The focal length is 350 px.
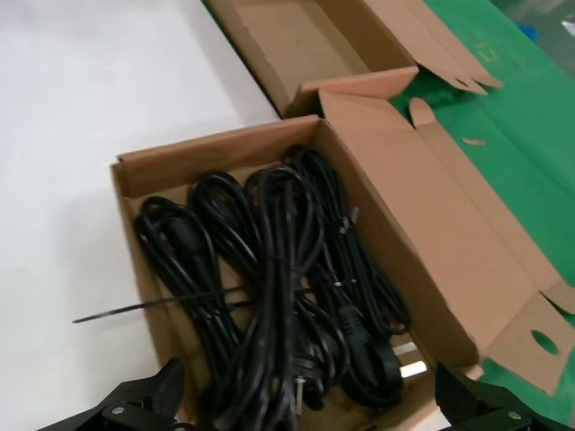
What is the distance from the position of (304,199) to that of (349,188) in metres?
0.049

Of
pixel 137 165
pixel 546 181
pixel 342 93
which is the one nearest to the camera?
pixel 137 165

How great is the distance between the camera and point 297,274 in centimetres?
25.8

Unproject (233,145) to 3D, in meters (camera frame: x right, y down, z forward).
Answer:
(-0.048, -0.061, 0.298)

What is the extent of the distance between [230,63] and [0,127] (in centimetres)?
23.2

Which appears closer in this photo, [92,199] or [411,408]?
[411,408]

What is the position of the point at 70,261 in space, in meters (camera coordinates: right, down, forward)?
(-0.159, 0.032, 0.254)

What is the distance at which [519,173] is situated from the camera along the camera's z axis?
1.515 feet

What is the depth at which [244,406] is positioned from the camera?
0.615 ft

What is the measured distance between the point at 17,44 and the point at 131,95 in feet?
0.380

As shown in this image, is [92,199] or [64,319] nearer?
[64,319]

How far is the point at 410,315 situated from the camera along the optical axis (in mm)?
291

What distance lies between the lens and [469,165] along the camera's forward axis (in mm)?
442

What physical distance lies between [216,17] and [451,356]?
45.4 centimetres

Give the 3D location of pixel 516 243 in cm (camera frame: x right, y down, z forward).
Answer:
(25.8, 2.9, 39.6)

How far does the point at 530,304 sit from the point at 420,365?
0.149 meters

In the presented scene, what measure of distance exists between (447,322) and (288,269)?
0.137 metres

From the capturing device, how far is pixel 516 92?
0.558m

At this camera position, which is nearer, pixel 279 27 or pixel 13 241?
pixel 13 241

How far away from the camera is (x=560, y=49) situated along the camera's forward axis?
2.361 metres

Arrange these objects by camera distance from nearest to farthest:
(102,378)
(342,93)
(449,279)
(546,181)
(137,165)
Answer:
(102,378) → (137,165) → (449,279) → (342,93) → (546,181)

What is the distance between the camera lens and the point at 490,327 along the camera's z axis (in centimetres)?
28.7

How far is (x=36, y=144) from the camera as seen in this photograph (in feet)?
0.955
